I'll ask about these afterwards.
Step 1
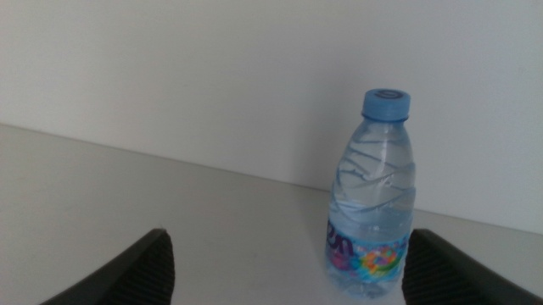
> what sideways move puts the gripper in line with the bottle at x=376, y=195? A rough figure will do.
Right 7 cm
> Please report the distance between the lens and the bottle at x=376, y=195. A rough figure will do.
28 cm
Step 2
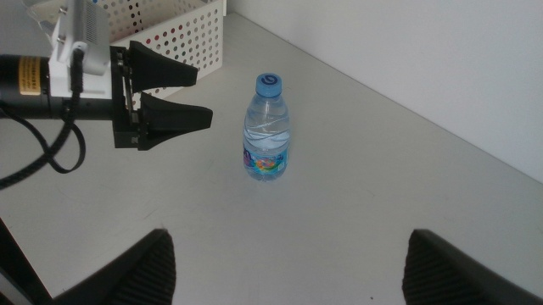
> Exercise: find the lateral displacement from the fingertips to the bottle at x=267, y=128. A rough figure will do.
Left 1 cm
